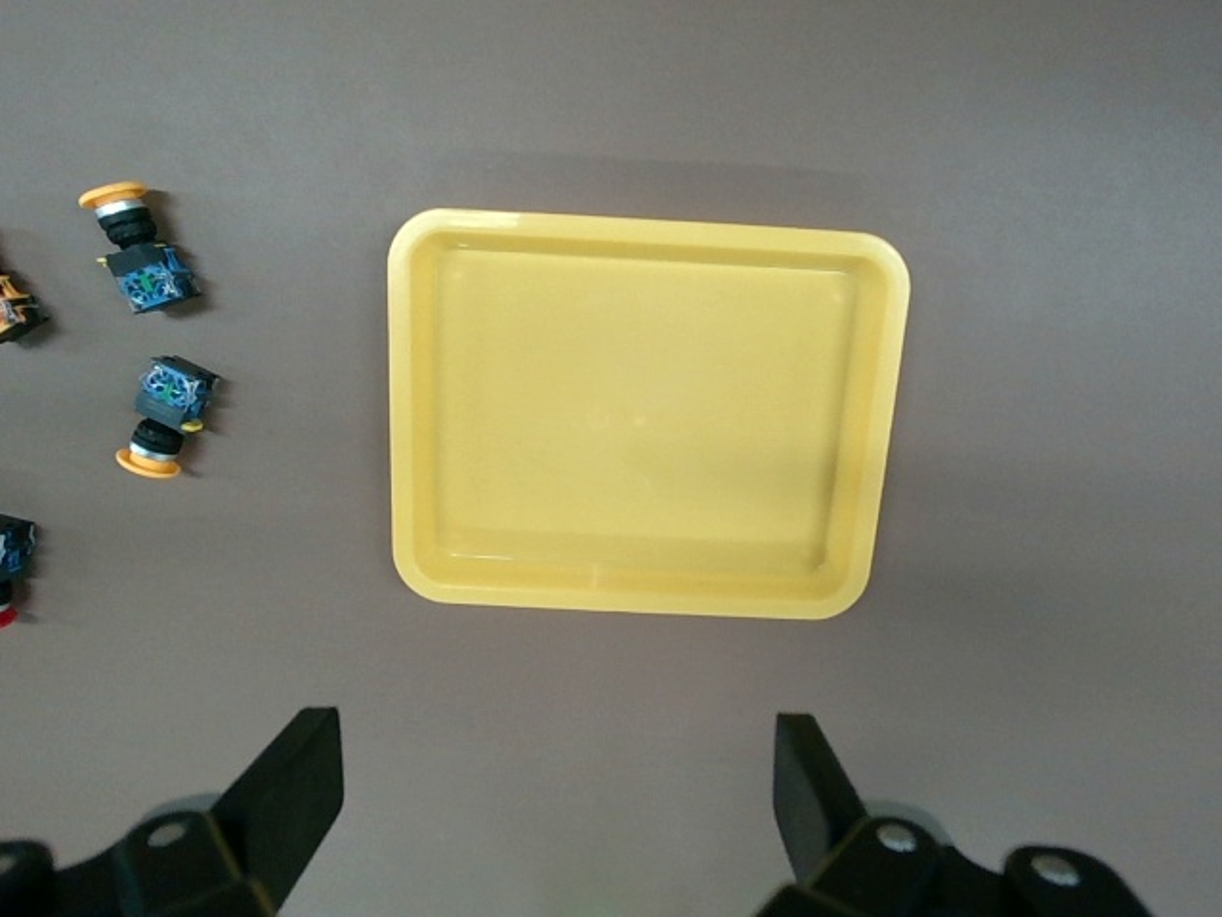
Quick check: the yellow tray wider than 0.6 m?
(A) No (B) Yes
(A) No
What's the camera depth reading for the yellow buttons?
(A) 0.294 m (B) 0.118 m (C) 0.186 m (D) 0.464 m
(D) 0.464 m
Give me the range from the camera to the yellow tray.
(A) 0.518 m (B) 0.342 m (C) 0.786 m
(A) 0.518 m
